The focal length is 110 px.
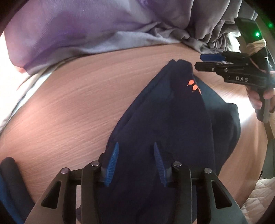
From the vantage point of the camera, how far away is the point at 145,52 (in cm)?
23.8

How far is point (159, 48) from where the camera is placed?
25.6cm

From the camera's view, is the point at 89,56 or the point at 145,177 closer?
the point at 145,177

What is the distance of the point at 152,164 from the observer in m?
0.125

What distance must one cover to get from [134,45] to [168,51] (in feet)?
0.329

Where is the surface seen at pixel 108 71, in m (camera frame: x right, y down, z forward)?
(-0.059, -0.094, 0.198)

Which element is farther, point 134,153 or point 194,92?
point 194,92

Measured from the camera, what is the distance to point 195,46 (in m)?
0.282

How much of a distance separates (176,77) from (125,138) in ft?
0.509

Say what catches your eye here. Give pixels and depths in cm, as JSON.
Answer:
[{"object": "small orange logo", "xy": [193, 86], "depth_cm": 18.3}, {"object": "wooden table", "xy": [77, 106], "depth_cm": 16.1}]

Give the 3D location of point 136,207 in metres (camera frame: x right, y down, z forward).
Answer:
(-0.001, 0.117, 0.101)

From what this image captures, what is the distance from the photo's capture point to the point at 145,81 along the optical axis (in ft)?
0.647

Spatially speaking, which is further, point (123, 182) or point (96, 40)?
point (96, 40)

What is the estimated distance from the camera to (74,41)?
6.62 inches

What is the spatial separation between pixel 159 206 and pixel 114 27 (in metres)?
0.356

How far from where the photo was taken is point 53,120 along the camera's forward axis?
144 mm

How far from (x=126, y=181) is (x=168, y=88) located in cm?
16.5

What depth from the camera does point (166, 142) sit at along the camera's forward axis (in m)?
0.144
